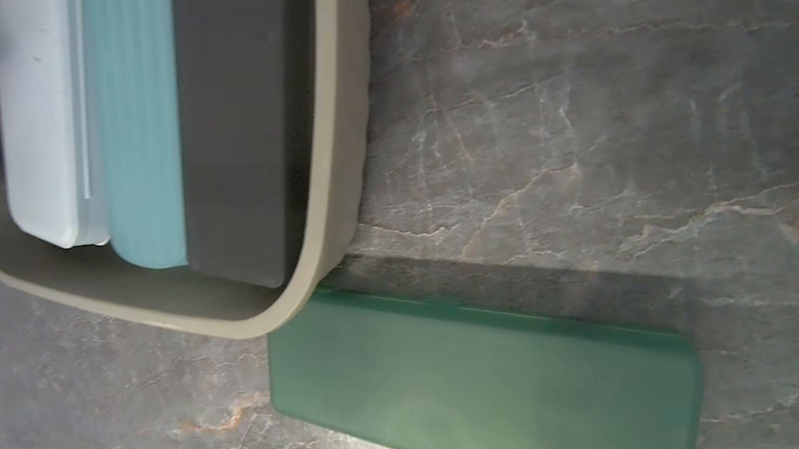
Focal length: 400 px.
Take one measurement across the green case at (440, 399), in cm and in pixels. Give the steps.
True span ≈ 18.5 cm
Edges: (270, 374), (695, 437)
Span in the image = √((695 - 270)² + (437 - 374)²) = 430 px
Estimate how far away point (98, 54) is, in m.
0.208
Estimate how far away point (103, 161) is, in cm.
22.4
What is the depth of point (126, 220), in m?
0.224
